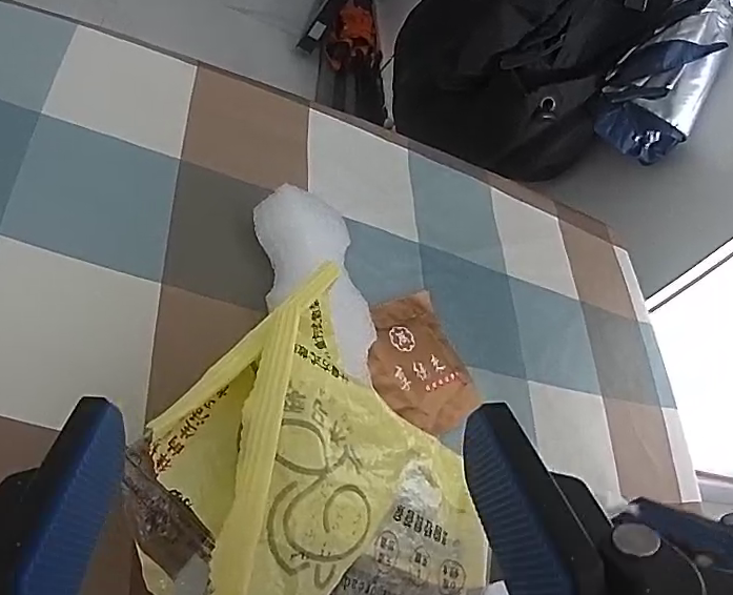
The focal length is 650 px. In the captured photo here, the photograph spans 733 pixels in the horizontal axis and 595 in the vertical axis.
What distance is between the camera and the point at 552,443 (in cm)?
31.2

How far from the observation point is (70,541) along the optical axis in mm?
81

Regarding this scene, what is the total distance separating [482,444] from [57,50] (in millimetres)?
251

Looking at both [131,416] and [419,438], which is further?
[419,438]

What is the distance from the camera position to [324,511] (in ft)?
0.57

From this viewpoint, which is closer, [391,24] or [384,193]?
[384,193]

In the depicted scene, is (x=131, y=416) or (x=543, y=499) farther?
(x=131, y=416)

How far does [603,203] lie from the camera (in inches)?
23.09

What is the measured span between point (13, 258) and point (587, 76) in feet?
1.57

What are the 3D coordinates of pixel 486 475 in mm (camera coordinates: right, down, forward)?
(21, 30, 107)

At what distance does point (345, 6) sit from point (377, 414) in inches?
43.74

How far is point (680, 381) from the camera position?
666 mm

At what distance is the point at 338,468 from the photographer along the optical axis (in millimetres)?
181

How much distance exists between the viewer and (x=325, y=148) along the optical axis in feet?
1.05

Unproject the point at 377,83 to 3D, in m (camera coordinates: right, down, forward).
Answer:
(0.023, -0.365, 1.072)

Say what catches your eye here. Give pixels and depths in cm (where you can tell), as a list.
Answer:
- clear printed wrapper [398, 591]
- yellow bag [291, 484]: 16.9 cm

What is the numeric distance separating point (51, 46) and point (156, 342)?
149 mm

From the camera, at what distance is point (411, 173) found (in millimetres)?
351
